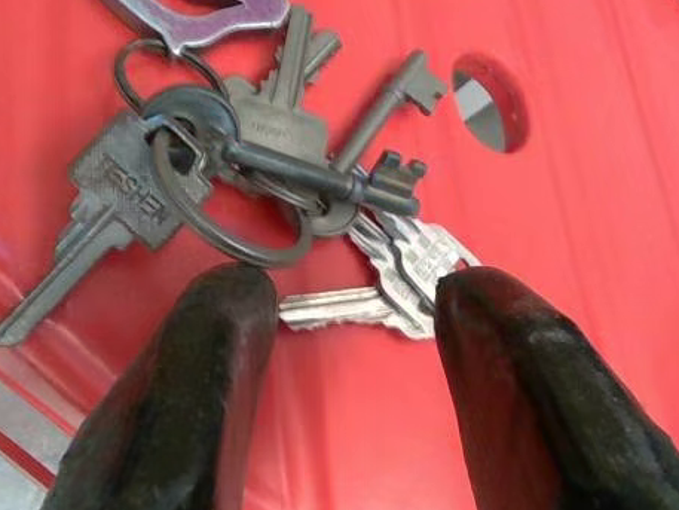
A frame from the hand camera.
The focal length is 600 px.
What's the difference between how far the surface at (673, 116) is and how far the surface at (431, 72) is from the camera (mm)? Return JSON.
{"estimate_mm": 58}
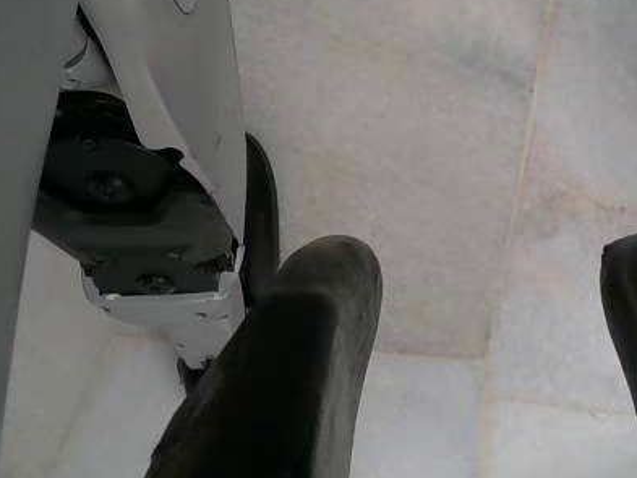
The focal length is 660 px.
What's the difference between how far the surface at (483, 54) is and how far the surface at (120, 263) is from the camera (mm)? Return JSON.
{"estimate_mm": 246}
